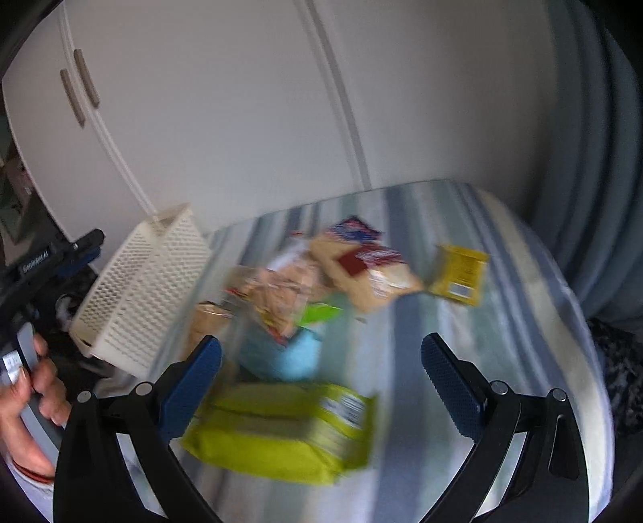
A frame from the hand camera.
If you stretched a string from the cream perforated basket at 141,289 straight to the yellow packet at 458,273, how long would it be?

0.379 m.

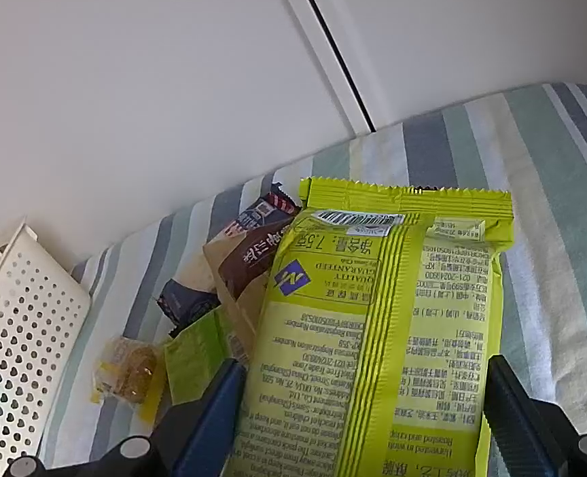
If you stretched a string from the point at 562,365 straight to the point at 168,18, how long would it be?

0.304 m.

